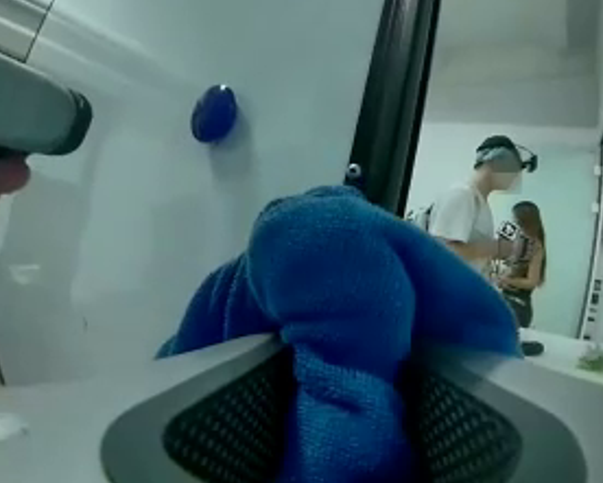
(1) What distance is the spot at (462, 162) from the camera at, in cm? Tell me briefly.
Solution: 248.5cm, roughly.
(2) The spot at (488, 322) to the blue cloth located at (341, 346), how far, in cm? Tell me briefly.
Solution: I get 4.4cm.
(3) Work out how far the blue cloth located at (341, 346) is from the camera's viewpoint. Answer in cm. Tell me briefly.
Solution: I'd estimate 8.5cm.
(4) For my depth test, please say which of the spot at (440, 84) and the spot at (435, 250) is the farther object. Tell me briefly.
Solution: Farther: the spot at (440, 84)
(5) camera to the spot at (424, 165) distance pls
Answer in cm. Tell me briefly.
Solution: Around 267.8cm.
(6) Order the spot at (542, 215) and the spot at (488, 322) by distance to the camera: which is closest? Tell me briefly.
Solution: Looks like the spot at (488, 322).
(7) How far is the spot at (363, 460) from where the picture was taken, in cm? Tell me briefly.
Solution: Looks like 8.1cm.
